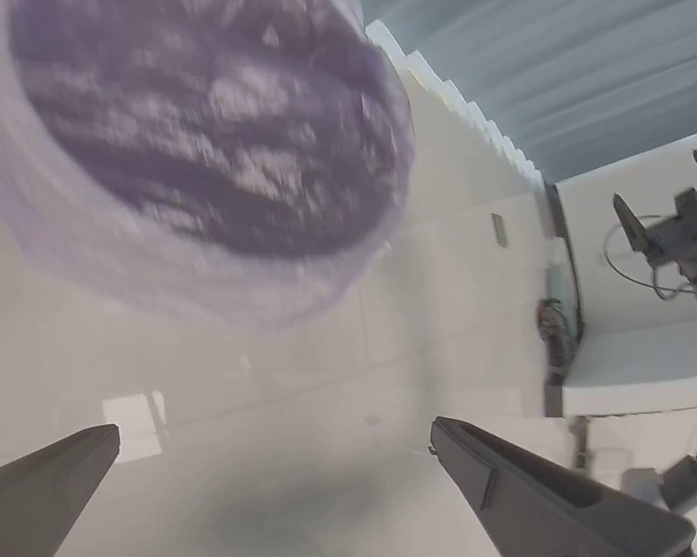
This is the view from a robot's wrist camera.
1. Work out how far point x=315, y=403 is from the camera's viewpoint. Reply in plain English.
The z-distance from the camera to point x=315, y=403 is 0.417 m.
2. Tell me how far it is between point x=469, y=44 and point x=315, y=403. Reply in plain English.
Going straight from point x=469, y=44 to point x=315, y=403 covers 1.006 m.
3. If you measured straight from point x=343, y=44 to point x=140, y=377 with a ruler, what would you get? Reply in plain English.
In the real scene, point x=343, y=44 and point x=140, y=377 are separated by 0.322 m, point to point.
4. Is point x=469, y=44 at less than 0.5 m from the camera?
No
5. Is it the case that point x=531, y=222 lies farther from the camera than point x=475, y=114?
Yes
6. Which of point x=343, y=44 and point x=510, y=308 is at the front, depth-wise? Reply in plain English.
For point x=343, y=44 versus point x=510, y=308, closer to the camera is point x=343, y=44.
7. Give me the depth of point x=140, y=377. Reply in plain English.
Point x=140, y=377 appears at a camera distance of 0.263 m.
